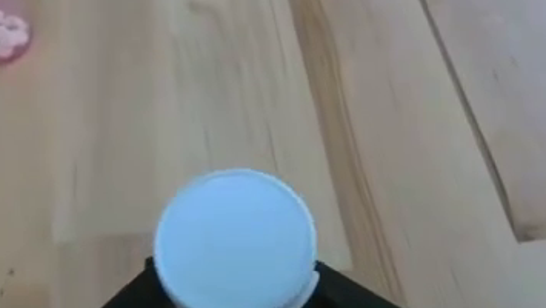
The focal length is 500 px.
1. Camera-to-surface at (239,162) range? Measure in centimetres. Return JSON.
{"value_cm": 15.5}
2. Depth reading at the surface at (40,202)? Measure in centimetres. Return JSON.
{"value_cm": 14.9}
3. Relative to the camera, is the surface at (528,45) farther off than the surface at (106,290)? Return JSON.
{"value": true}
